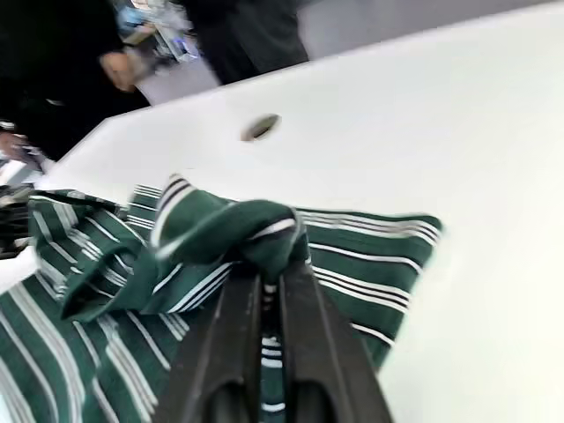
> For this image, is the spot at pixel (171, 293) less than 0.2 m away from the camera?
Yes.
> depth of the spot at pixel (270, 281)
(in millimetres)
Close to 77 mm.
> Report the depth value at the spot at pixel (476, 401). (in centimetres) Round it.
11 cm.
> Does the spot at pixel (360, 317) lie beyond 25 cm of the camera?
No.
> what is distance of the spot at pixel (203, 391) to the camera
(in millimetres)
Looks like 52 mm.
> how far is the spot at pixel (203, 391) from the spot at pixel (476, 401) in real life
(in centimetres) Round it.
It's about 12 cm.
